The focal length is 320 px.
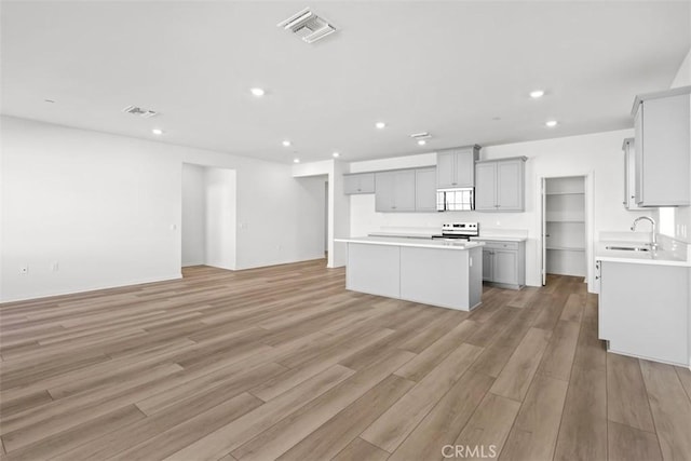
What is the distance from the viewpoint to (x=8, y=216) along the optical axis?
4684 millimetres

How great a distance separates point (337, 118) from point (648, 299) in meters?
4.03

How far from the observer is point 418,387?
236 cm

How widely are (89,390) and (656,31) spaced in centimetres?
500

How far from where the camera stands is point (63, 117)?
15.3 ft

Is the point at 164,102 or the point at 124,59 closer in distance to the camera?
the point at 124,59

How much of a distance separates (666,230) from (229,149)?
23.9 ft

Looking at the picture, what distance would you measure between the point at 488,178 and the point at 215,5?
5.34 metres

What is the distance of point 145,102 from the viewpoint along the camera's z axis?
403 cm

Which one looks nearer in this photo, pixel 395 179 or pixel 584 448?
pixel 584 448

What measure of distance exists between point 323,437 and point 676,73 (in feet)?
14.7

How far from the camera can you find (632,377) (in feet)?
8.23

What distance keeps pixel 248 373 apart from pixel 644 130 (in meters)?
3.91

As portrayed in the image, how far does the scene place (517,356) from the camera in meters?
2.87

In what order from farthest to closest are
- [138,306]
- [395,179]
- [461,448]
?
1. [395,179]
2. [138,306]
3. [461,448]

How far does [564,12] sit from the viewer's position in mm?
2246

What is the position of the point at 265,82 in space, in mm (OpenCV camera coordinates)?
(-860, -1581, 3453)

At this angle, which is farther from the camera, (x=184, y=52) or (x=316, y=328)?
(x=316, y=328)

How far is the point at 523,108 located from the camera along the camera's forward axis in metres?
4.20

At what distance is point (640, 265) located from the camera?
285cm

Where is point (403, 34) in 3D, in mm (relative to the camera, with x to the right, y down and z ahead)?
(453, -1542, 2535)

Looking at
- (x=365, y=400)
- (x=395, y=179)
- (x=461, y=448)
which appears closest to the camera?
(x=461, y=448)

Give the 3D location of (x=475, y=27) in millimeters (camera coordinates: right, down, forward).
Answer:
(982, -1532, 2439)
